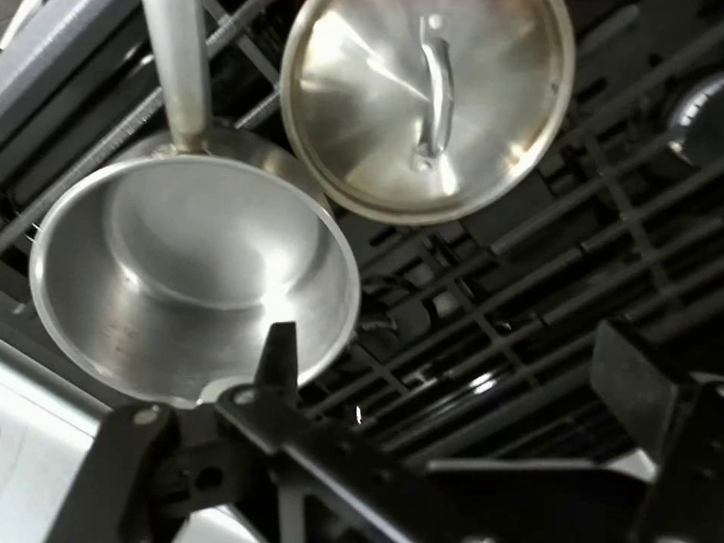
Q1. Of the two, pixel (472, 398) and pixel (632, 156), which one is farther back?
A1. pixel (472, 398)

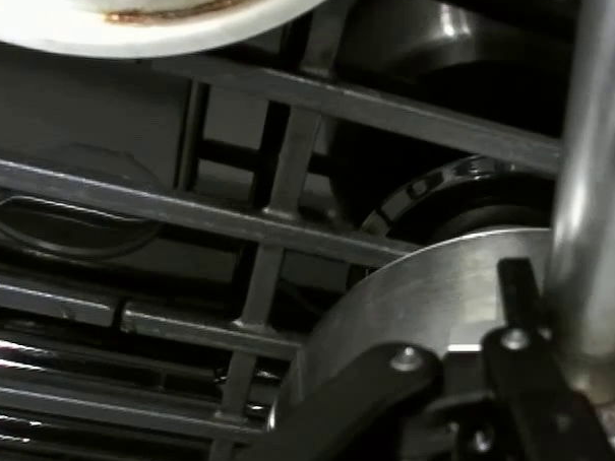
Q2. Of the two, pixel (237, 50) and pixel (73, 414), which one is farther back?
A2. pixel (73, 414)

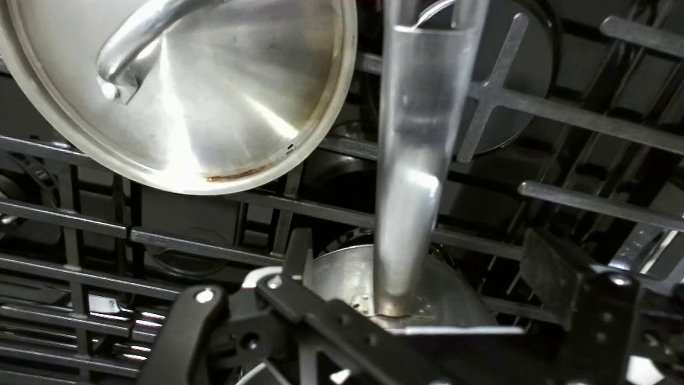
Q3. Of the two, pixel (169, 37) and pixel (104, 166), which one is farther back?
A3. pixel (104, 166)

